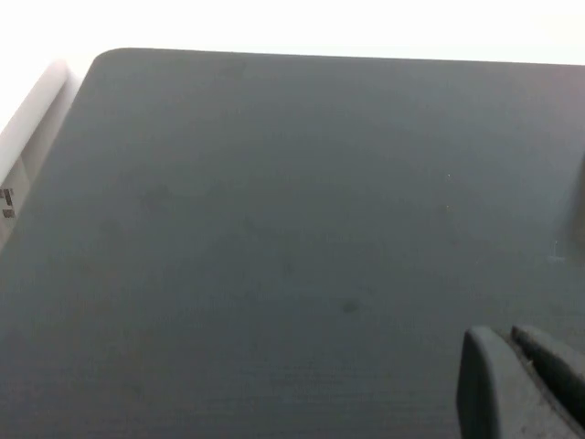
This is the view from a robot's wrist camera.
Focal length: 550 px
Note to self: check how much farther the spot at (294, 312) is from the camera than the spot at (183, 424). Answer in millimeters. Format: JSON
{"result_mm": 48}
